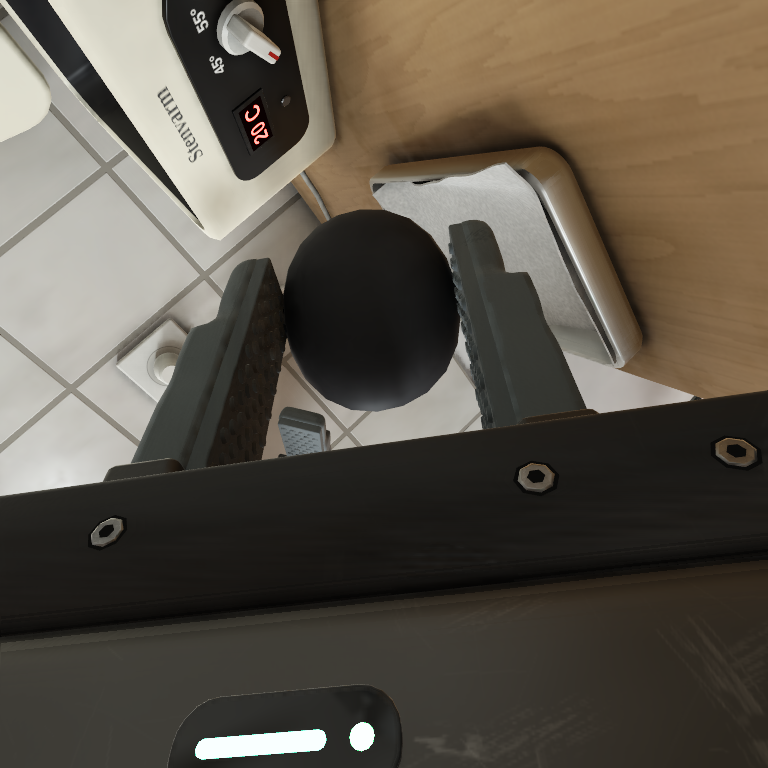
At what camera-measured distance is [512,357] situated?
0.095 metres

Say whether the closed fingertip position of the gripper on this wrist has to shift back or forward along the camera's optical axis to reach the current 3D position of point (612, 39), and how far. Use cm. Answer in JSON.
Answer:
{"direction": "forward", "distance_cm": 5.2}

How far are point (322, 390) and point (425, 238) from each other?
0.049 m

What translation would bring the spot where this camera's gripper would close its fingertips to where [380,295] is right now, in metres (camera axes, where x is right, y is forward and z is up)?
(0.004, -0.009, -0.007)

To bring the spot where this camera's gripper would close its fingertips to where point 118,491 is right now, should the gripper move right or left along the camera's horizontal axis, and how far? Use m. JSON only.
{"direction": "left", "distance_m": 0.029}

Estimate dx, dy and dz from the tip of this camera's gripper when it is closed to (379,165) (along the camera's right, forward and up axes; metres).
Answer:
(0.002, 0.289, 0.144)

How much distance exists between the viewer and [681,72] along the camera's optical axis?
19.0 cm

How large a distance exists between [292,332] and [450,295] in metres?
0.043

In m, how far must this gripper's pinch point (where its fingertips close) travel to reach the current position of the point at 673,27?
0.137

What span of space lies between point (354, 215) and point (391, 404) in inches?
2.11

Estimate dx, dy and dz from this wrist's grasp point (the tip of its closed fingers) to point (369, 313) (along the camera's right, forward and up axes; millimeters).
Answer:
(1, -9, -12)

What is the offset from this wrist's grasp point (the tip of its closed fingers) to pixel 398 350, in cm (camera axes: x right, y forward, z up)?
(0.9, -1.2, -2.2)

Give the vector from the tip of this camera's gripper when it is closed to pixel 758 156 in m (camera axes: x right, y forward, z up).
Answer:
(0.135, 0.041, 0.049)

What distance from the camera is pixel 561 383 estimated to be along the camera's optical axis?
0.290ft

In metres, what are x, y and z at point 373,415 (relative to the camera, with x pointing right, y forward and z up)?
(-0.016, 0.825, -0.047)

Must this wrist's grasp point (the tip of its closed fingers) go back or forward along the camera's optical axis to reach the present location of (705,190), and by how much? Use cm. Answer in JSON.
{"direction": "forward", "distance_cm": 6.8}

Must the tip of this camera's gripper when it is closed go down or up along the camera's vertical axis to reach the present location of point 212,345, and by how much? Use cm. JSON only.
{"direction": "down", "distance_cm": 2.2}

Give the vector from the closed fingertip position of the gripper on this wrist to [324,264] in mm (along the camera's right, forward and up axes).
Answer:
(-11, -4, 2)

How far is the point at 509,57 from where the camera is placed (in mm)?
247

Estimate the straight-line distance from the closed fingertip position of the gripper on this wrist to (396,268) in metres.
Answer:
0.011
